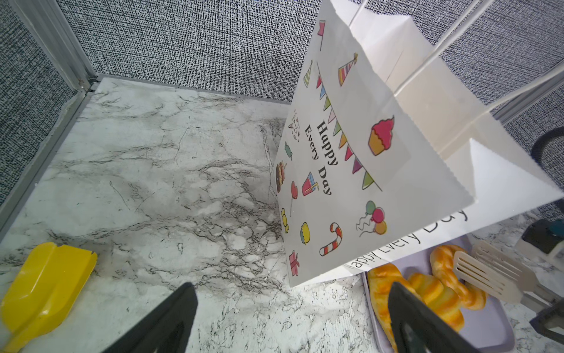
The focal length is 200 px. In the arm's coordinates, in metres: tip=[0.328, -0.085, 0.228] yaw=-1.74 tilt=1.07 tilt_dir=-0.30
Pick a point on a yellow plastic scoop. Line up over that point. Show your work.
Yellow plastic scoop: at (67, 265)
Going straight down, the gripper lands at: (250, 313)
Offset right in the picture ≈ -0.225 m
Offset up in the picture ≈ 0.046 m
Picture right, in the arm's axes = (cos(yaw), sin(yaw)) = (cos(-1.74), sin(-1.74)) = (-0.168, -0.986)
Picture up, in the arm's axes = (-sin(yaw), cos(yaw)) = (0.986, -0.168)
Move = offset right × picture right + offset up × picture up = -0.225 × (-0.168, -0.986) + 0.046 × (0.986, -0.168) = (0.083, 0.214) m
New position = tip + move = (0.328, -0.085) + (0.083, 0.214) = (0.411, 0.129) m
Distance to move = √(0.083² + 0.214²) = 0.230 m
Already lined up (within 0.02 m)? 0.230 ≥ 0.02, so no
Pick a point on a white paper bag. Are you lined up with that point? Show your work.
White paper bag: at (384, 163)
Going straight down, the gripper lands at: (250, 313)
Offset right in the picture ≈ 0.061 m
Offset up in the picture ≈ 0.071 m
Picture right, in the arm's axes = (cos(yaw), sin(yaw)) = (cos(-1.74), sin(-1.74)) = (-0.168, -0.986)
Picture up, in the arm's axes = (-sin(yaw), cos(yaw)) = (0.986, -0.168)
Move = offset right × picture right + offset up × picture up = 0.061 × (-0.168, -0.986) + 0.071 × (0.986, -0.168) = (0.060, -0.072) m
New position = tip + move = (0.328, -0.085) + (0.060, -0.072) = (0.388, -0.157) m
Distance to move = √(0.060² + (-0.072)²) = 0.094 m
Lined up (within 0.02 m)? 0.094 ≥ 0.02, so no
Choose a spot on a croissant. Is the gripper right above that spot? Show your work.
Croissant: at (439, 297)
Going straight down, the gripper lands at: (250, 313)
Offset right in the picture ≈ 0.286 m
Offset up in the picture ≈ 0.019 m
Picture right, in the arm's axes = (cos(yaw), sin(yaw)) = (cos(-1.74), sin(-1.74)) = (-0.168, -0.986)
Picture up, in the arm's axes = (-sin(yaw), cos(yaw)) = (0.986, -0.168)
Move = offset right × picture right + offset up × picture up = 0.286 × (-0.168, -0.986) + 0.019 × (0.986, -0.168) = (-0.029, -0.285) m
New position = tip + move = (0.328, -0.085) + (-0.029, -0.285) = (0.299, -0.370) m
Distance to move = √((-0.029)² + (-0.285)²) = 0.286 m
Lined up (within 0.02 m)? 0.286 ≥ 0.02, so no
